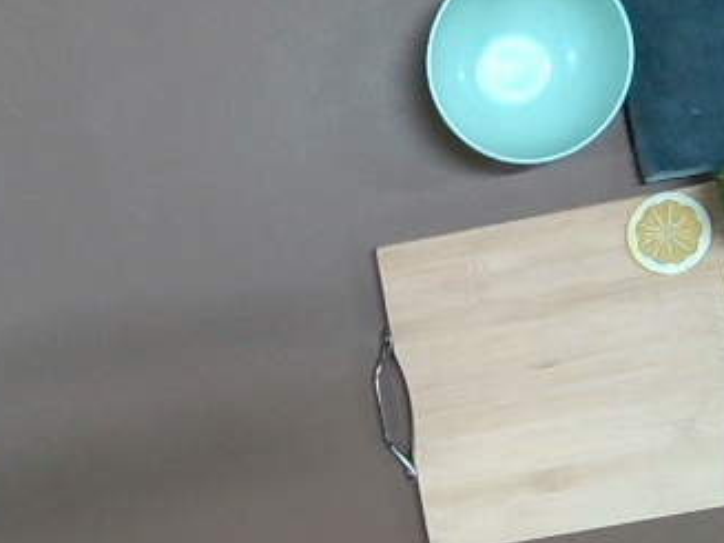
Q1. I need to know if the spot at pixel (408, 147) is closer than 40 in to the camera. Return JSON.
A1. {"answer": true}

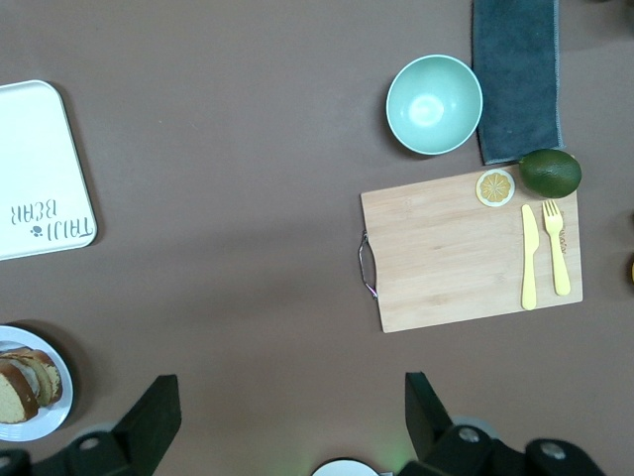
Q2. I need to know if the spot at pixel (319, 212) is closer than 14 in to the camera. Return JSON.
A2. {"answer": false}

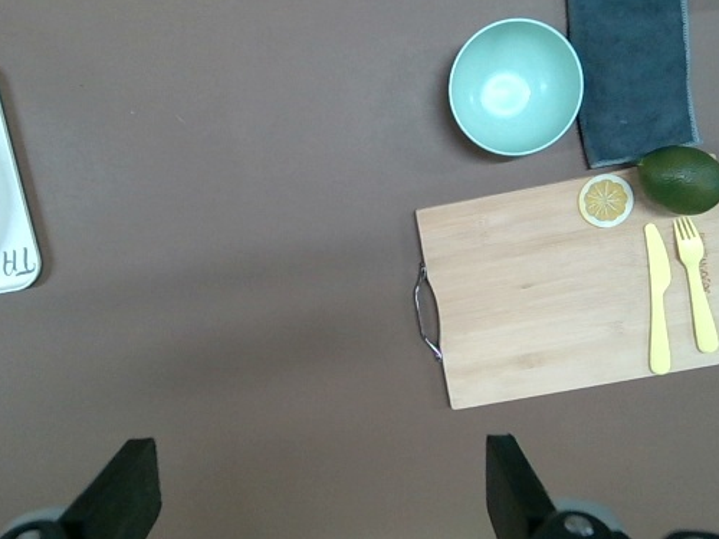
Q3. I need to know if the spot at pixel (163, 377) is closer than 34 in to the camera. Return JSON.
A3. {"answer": true}

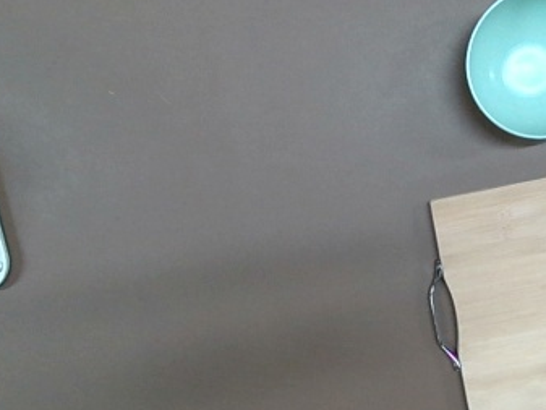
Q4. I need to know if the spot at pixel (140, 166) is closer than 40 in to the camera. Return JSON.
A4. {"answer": true}

